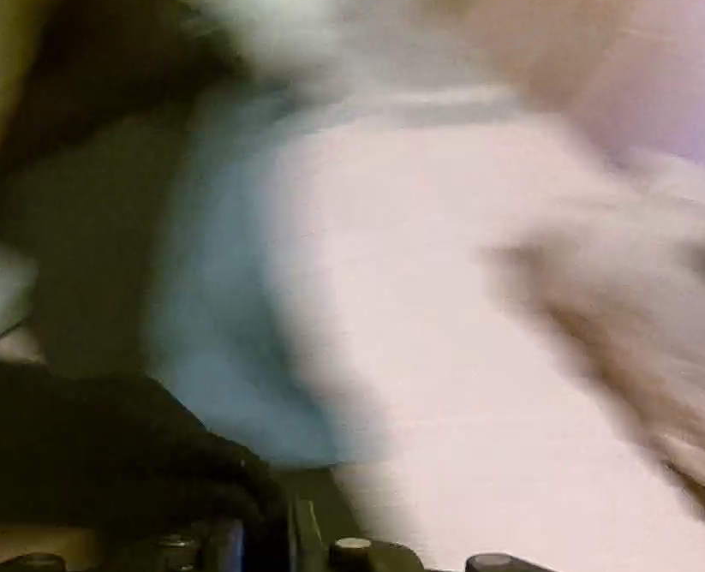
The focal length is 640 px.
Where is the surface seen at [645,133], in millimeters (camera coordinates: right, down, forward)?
(779, -421, 1542)

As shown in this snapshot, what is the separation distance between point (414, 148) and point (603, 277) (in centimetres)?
25.3

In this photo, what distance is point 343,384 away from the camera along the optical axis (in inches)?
12.35

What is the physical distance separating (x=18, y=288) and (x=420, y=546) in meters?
0.20

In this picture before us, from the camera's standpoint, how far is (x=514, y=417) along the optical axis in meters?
0.38

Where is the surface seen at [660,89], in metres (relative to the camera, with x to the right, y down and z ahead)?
(0.809, -0.532, 1.487)

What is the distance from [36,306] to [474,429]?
0.774ft

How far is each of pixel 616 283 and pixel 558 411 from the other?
122 millimetres

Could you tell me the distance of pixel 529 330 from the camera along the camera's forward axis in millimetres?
474

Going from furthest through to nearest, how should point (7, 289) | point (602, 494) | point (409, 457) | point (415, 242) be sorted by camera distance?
point (415, 242), point (602, 494), point (409, 457), point (7, 289)

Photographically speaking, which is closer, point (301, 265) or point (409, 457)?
point (409, 457)

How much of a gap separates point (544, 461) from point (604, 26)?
1.51 metres

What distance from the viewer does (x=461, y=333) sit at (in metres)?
0.41

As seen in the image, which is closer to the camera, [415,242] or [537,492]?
[537,492]

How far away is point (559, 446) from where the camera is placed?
38.3 centimetres

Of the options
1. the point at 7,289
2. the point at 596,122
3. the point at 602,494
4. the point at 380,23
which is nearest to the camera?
the point at 7,289

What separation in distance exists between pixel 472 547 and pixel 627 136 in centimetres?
155.3

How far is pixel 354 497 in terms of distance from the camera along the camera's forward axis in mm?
260

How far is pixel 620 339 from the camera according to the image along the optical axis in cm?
46.1

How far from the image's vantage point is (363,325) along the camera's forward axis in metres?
0.36

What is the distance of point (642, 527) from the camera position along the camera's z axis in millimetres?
370

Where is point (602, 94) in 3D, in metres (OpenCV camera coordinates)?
(0.672, -0.523, 1.570)
